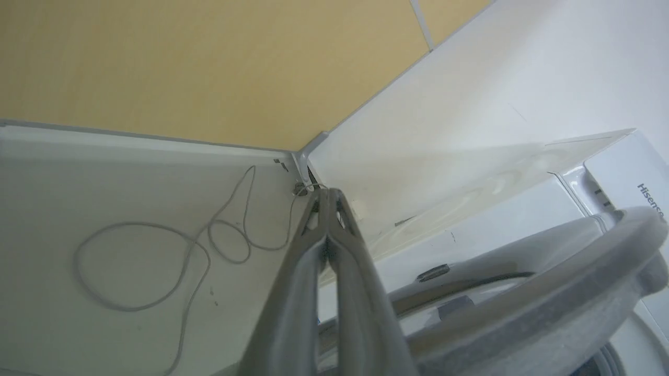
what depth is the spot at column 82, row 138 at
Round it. 0.58 m
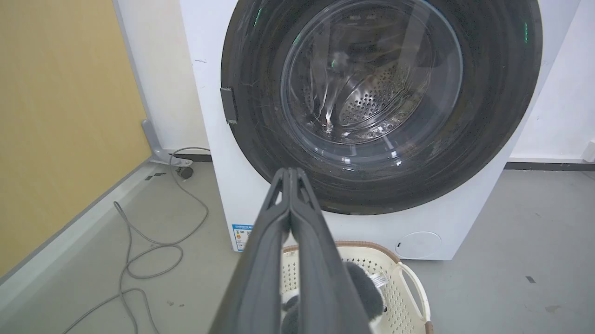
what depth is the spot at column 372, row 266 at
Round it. 0.51 m
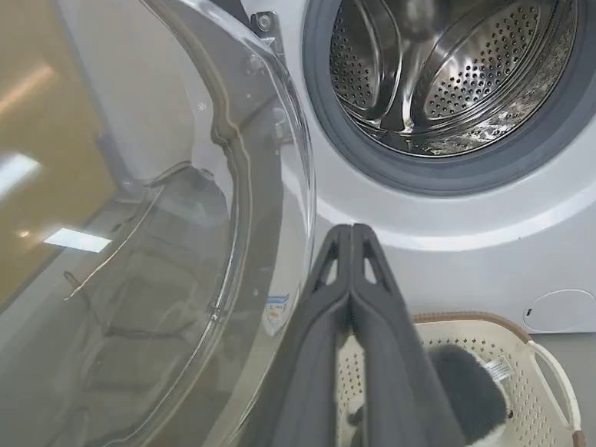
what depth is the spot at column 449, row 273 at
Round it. 0.53 m
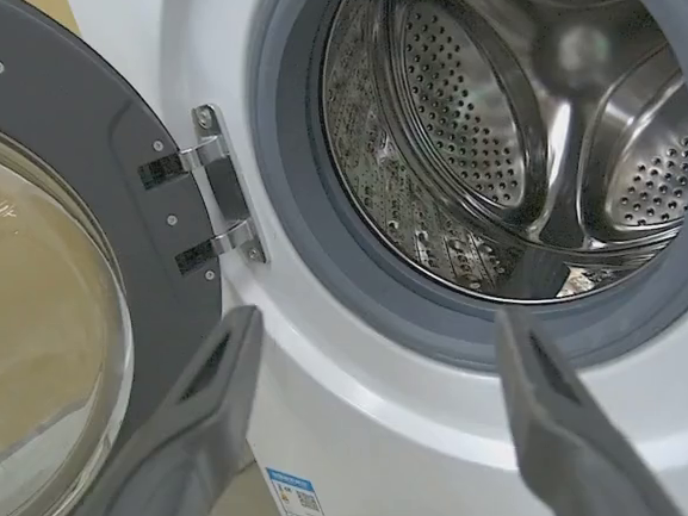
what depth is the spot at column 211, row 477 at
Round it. 0.08 m
